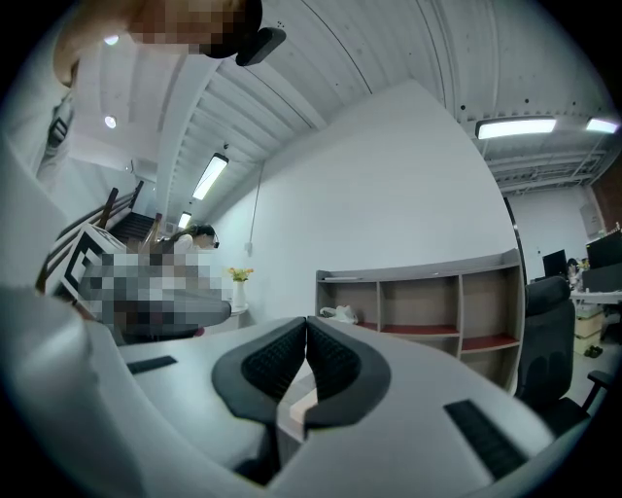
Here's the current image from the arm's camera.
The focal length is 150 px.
Measured from the camera, is pixel (x=373, y=323) farther than pixel (x=274, y=278)?
A: No B: Yes
A
Measured from the camera, is pixel (x=199, y=191) farther than pixel (x=315, y=220)?
A: Yes B: No
A
Measured from the camera, is pixel (x=311, y=124) farther than pixel (x=323, y=184)?
A: Yes B: No
A
how far away is pixel (x=421, y=126) from the camera in this shot
A: 1.33 m B: 0.66 m
B
